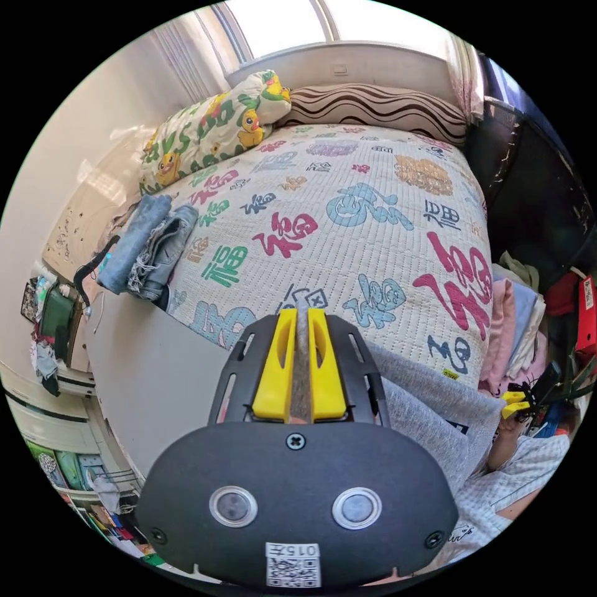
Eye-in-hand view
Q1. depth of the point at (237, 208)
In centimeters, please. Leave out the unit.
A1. 45.2

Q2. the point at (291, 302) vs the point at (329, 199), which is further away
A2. point at (329, 199)

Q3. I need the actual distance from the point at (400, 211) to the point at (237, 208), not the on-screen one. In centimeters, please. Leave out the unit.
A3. 44.3

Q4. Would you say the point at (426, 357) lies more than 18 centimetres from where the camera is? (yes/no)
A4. Yes.

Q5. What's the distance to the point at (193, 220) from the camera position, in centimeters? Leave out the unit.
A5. 46.1

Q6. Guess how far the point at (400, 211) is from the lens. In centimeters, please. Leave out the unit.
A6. 33.5

